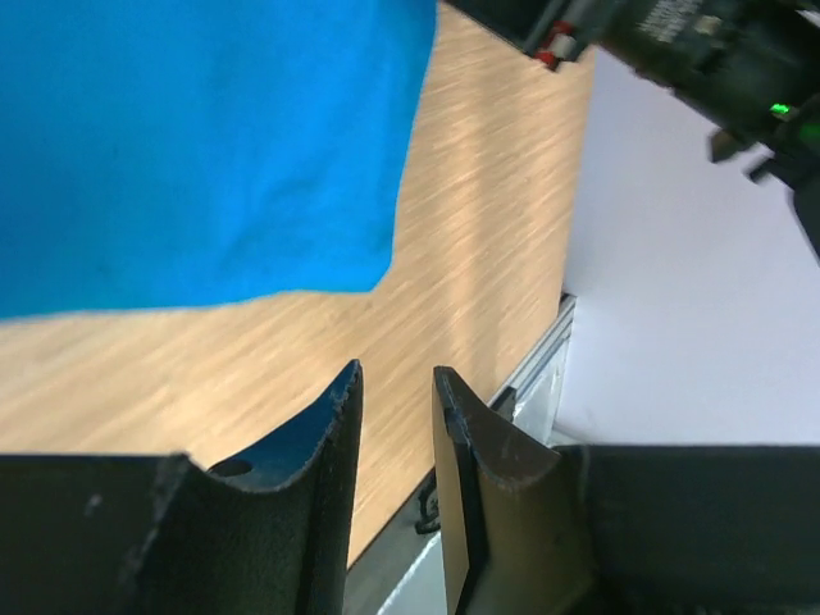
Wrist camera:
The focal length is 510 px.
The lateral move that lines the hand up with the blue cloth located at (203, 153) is 2.9 inches to the left.
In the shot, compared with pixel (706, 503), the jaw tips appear higher.
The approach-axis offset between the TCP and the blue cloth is 3.3 inches.
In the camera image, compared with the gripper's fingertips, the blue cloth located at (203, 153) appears higher.
